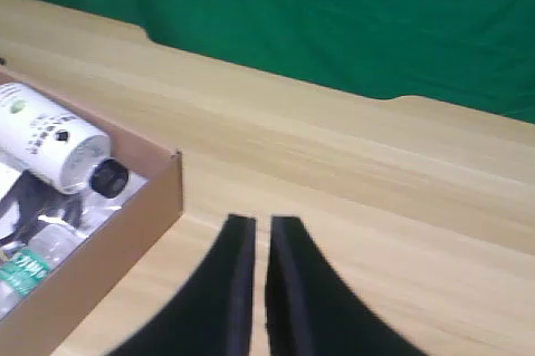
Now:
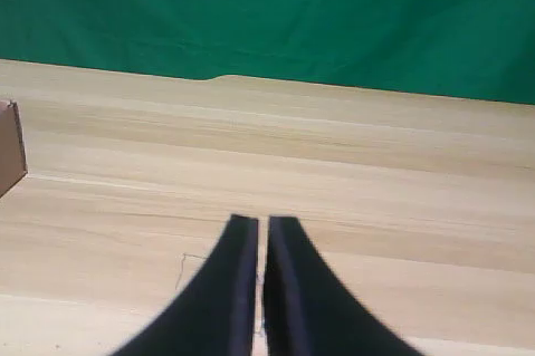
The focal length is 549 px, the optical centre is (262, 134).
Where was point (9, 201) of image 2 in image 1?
[164, 249]
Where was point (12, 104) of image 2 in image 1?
[177, 154]
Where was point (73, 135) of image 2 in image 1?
[234, 165]
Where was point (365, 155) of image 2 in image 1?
out of view
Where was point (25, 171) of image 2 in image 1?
[181, 211]
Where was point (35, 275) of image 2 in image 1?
out of view
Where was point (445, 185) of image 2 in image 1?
out of view
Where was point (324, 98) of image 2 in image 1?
[530, 147]
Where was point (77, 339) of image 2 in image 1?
out of view
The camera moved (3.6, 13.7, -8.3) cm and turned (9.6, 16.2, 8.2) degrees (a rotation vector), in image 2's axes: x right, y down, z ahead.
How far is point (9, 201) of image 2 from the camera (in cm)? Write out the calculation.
In image 1: (164, 249)
Lens distortion: small
Without the rotation = (164, 249) rotated by (-9.6, -16.2, -8.2) degrees = (8, 394)
Parallax in y = 394 - 201 = 193 px
Pixels from centre = 394 - 134 = 260 px
Depth = (focal length * move down - pixels from centre * move ahead) / parallax = (549 * 13.7 - 260 * (-8.3)) / 193 = (7521.3 - (-2158)) / 193 = 9679.3 / 193 = 50.2 cm
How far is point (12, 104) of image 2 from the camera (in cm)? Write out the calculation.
In image 1: (177, 154)
Lens distortion: small
Without the rotation = (177, 154) rotated by (-9.6, -16.2, -8.2) degrees = (13, 279)
Parallax in y = 279 - 104 = 175 px
Pixels from centre = 279 - 134 = 145 px
Depth = (focal length * move down - pixels from centre * move ahead) / parallax = (549 * 13.7 - 145 * (-8.3)) / 175 = (7521.3 - (-1203.5)) / 175 = 8724.8 / 175 = 49.9 cm
